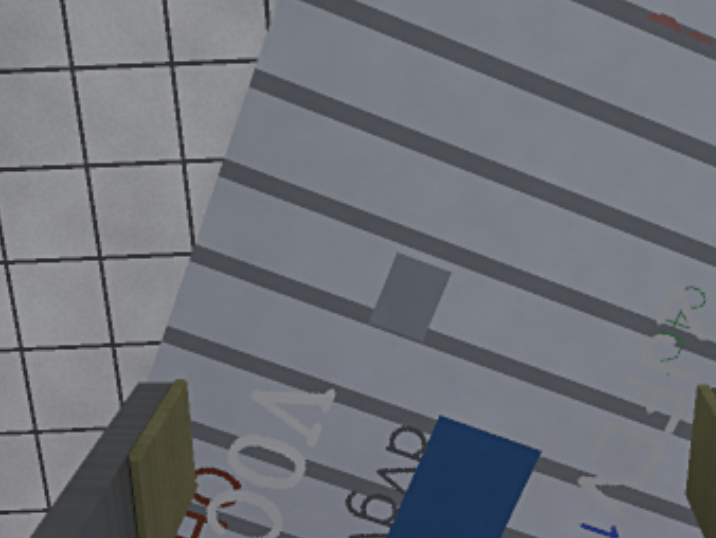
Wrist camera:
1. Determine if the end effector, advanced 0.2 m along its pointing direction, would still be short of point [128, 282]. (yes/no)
No.
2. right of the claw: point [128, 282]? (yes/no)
No.
